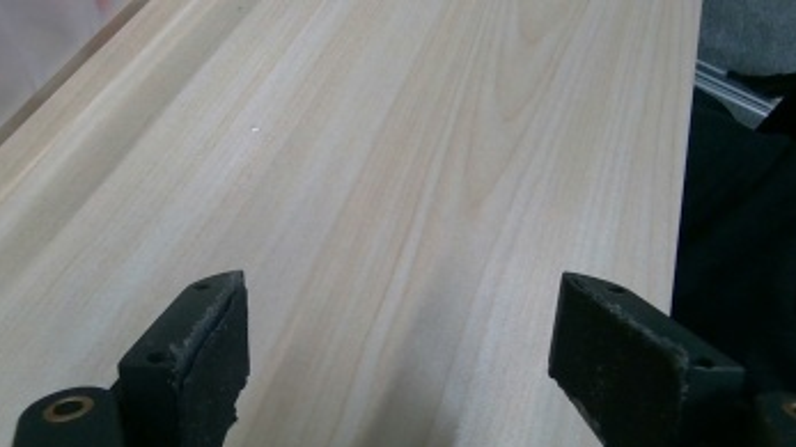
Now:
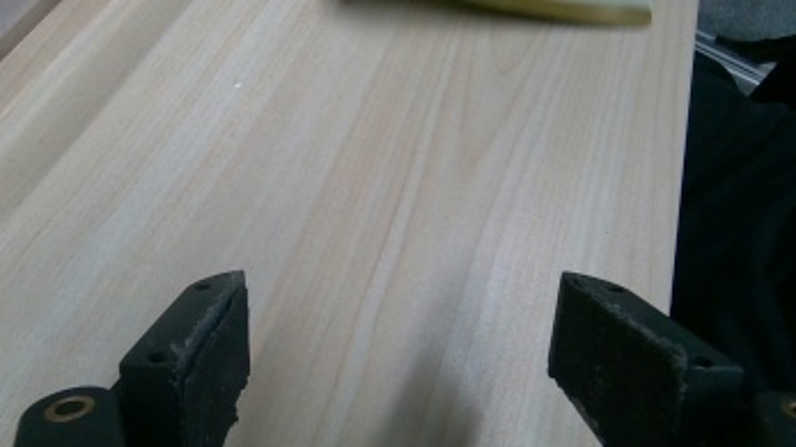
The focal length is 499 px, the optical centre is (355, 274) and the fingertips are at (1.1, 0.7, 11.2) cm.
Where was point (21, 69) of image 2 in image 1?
[57, 115]
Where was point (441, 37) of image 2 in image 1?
[447, 87]
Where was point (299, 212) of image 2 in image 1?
[309, 250]
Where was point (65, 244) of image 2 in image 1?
[91, 278]
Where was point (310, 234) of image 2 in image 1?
[320, 272]
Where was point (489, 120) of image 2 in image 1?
[493, 164]
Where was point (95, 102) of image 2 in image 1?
[123, 145]
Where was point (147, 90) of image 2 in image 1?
[171, 134]
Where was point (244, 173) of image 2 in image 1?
[259, 213]
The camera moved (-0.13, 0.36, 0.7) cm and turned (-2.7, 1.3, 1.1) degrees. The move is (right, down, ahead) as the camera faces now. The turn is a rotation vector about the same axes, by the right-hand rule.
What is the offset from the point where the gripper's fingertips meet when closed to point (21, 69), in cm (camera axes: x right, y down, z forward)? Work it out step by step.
Match in image 1: (57, 115)
Lens distortion: small
With the camera's turn undone = (57, 115) rotated by (2.7, -1.3, -1.1) degrees = (33, 92)
Parallax in y = 92 − 69 = 23 px
Pixels from centre = 92 − 274 = -182 px
Depth = (focal length × move down − pixels from centre × move ahead) ÷ parallax = (499 × 0.36 − (-182) × 0.7) ÷ 23 = (179.64 − (-127.4)) ÷ 23 = 307.04 ÷ 23 = 13.3 cm
Right of the camera = (x − centre x) × depth ÷ focal length = (21 − 355) × 13.3 ÷ 499 = -8.9 cm
Down from the camera = (y − centre y) × depth ÷ focal length = (69 − 274) × 13.3 ÷ 499 = -5.5 cm
From the fingertips = (right, down, depth) − fingertips = (-8.9, -5.5, 13.3) − (1.1, 0.7, 11.2) = (-10.0, -6.2, 2.1) cm
Would closing now pinch that exact spot? no
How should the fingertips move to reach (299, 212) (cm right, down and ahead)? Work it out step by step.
Match in image 1: (309, 250)
Lens distortion: small
With the camera's turn undone = (309, 250) rotated by (2.7, -1.3, -1.1) degrees = (297, 227)
Parallax in y = 227 − 212 = 15 px
Pixels from centre = 227 − 274 = -47 px
Depth = (focal length × move down − pixels from centre × move ahead) ÷ parallax = (499 × 0.36 − (-47) × 0.7) ÷ 15 = (179.64 − (-32.9)) ÷ 15 = 212.54 ÷ 15 = 14.2 cm
Right of the camera = (x − centre x) × depth ÷ focal length = (299 − 355) × 14.2 ÷ 499 = -1.6 cm
Down from the camera = (y − centre y) × depth ÷ focal length = (212 − 274) × 14.2 ÷ 499 = -1.8 cm
From the fingertips = (right, down, depth) − fingertips = (-1.6, -1.8, 14.2) − (1.1, 0.7, 11.2) = (-2.7, -2.5, 3.0) cm
Would closing now pinch that exact spot? no
